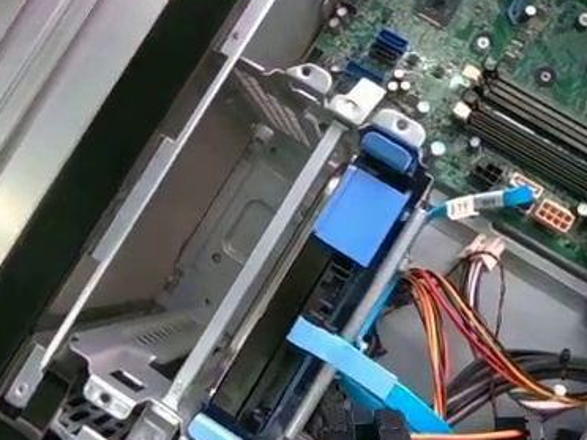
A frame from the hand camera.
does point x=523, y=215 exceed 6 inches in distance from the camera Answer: yes
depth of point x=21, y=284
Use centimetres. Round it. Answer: ~20 centimetres
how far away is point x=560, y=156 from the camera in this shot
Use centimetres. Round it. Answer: ~33 centimetres
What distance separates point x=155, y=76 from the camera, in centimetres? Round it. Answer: ~20 centimetres
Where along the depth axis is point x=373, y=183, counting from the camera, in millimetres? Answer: ~201 millimetres
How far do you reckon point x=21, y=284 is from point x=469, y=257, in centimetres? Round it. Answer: ~22 centimetres
